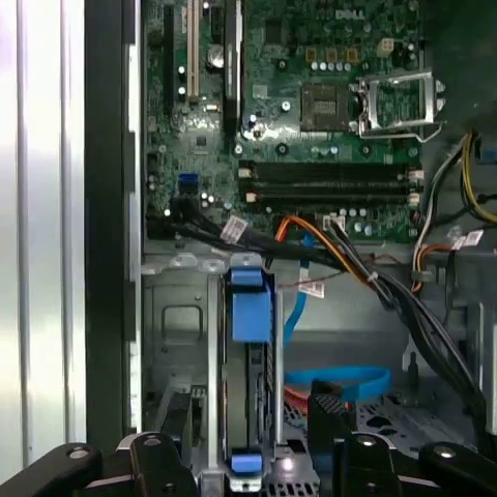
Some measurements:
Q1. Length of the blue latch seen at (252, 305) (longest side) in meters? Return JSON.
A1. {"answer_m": 0.040}

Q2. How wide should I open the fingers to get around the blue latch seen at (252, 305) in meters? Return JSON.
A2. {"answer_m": 0.021}

